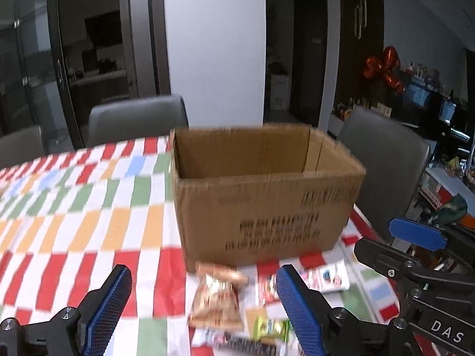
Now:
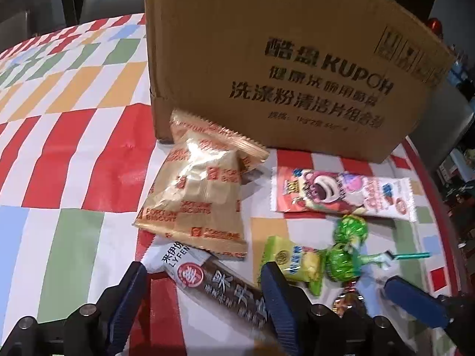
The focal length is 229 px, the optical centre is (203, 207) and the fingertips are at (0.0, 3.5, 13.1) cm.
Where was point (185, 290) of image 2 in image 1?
[218, 349]
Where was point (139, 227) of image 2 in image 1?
[188, 324]
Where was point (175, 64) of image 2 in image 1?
[195, 241]
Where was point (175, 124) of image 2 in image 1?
[198, 271]
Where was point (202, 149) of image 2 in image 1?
[214, 283]
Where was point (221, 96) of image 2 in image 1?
[221, 250]
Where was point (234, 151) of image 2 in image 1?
[229, 282]
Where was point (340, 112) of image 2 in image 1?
[289, 239]
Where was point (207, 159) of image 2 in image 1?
[217, 289]
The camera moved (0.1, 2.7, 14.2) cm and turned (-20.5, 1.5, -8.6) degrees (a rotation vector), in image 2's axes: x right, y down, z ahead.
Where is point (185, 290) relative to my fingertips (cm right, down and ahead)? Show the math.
Same point in image 1: (218, 349)
Lens distortion: too large to triangulate
Depth ≈ 12.4 cm
Right of the camera ≈ -1.0 cm
Down from the camera ≈ 4.7 cm
From the fingertips = (right, down, depth) - fingertips = (-1.0, 4.7, 12.4) - (0.0, 3.5, 13.1) = (-1.0, 1.2, -0.7) cm
Between the fingers? maybe
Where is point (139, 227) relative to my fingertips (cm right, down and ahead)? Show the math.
Same point in image 1: (188, 324)
Lens distortion: too large to triangulate
Depth ≈ 12.9 cm
Right of the camera = (x - centre x) · depth / focal length = (139 - 203) · 12.9 / 229 = -3.6 cm
Down from the camera = (y - centre y) · depth / focal length = (227 - 207) · 12.9 / 229 = 1.1 cm
From the fingertips = (right, down, depth) - fingertips = (-3.6, 1.1, 12.9) - (0.0, 3.5, 13.1) = (-3.6, -2.4, -0.2) cm
Between the fingers? no
